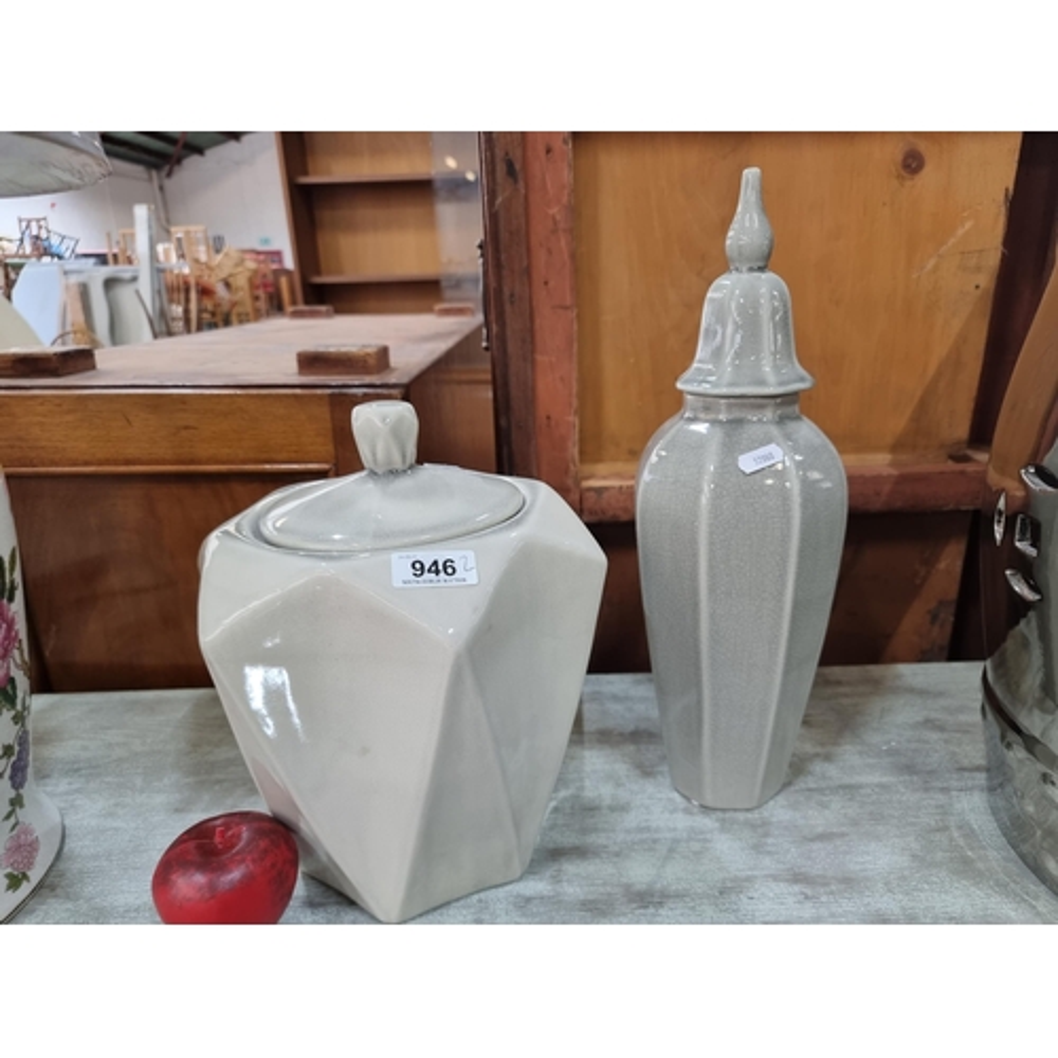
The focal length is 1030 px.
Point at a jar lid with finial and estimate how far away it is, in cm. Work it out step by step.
Position in the image: (748, 316)
Edge pixels: (743, 394), (754, 170)
Span in pixels = sqrt((754 - 743)^2 + (394 - 170)^2) = 224 px
Physical span: about 13.6 cm
Distance from the camera = focal length * physical span / span in pixels = 1030 * 13.6 / 224 = 62.5 cm
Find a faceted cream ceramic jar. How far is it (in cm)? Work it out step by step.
Position in the image: (403, 663)
Edge pixels: (390, 405), (415, 913)
Span in pixels = sqrt((415 - 390)^2 + (913 - 405)^2) = 509 px
Physical span: about 27.7 cm
Distance from the camera = focal length * physical span / span in pixels = 1030 * 27.7 / 509 = 56.1 cm
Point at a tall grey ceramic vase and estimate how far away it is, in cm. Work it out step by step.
Position in the image: (737, 538)
Edge pixels: (731, 805), (756, 170)
Span in pixels = sqrt((756 - 731)^2 + (805 - 170)^2) = 635 px
Physical span: about 39.2 cm
Distance from the camera = focal length * physical span / span in pixels = 1030 * 39.2 / 635 = 63.6 cm
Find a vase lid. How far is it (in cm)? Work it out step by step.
Position in the image: (386, 496)
Edge pixels: (250, 513), (515, 485)
Span in pixels = sqrt((515 - 250)^2 + (513 - 485)^2) = 266 px
Physical span: about 15.1 cm
Distance from the camera = focal length * physical span / span in pixels = 1030 * 15.1 / 266 = 58.5 cm
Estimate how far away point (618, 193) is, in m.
0.786
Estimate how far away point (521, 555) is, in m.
0.556
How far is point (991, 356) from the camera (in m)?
0.849
